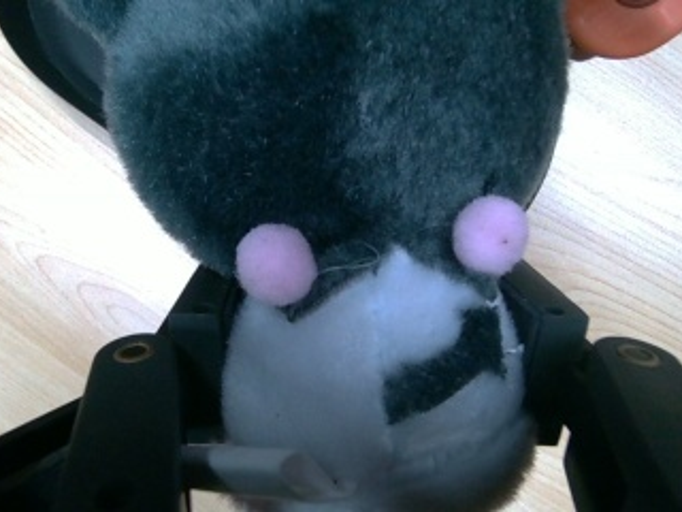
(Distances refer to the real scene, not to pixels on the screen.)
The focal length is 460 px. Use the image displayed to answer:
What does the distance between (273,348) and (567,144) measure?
21.8cm

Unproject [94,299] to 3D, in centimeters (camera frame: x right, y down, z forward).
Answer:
(-14.3, 2.5, 26.2)

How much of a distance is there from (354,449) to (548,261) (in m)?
0.207

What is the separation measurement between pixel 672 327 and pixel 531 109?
23.4 centimetres

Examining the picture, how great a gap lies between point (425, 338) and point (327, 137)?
0.033 meters

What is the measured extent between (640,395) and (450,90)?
0.048 metres

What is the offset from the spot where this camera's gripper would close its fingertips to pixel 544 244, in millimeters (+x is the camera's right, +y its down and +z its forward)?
(101, -13, 131)

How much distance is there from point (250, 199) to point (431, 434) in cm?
4.4

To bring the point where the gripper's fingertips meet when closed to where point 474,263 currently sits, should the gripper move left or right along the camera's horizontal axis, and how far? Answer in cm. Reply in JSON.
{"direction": "right", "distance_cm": 1.6}

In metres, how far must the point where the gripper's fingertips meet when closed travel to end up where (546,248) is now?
0.166

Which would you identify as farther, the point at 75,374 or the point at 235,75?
the point at 75,374

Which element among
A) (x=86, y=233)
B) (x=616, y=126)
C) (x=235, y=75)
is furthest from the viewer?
(x=86, y=233)

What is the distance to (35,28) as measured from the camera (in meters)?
0.240

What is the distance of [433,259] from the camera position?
0.072 m

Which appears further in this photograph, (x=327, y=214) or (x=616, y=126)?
(x=616, y=126)

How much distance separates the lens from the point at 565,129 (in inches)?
9.30

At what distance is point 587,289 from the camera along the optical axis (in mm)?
245

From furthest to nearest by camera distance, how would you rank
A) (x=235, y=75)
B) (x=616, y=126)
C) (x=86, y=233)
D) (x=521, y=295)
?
(x=86, y=233) → (x=616, y=126) → (x=521, y=295) → (x=235, y=75)

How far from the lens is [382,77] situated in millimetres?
62

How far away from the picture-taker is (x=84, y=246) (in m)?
0.258

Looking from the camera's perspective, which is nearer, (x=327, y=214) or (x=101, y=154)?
(x=327, y=214)

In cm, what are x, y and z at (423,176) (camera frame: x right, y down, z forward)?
(1.2, -1.2, 6.8)

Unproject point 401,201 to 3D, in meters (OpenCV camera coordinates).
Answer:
(0.009, -0.008, 0.069)

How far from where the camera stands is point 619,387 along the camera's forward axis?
0.212 ft

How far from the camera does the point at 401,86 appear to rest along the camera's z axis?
2.47 inches

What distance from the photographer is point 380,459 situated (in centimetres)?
6.8

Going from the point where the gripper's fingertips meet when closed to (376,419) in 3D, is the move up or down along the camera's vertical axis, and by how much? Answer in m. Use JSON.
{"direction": "down", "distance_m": 0.018}
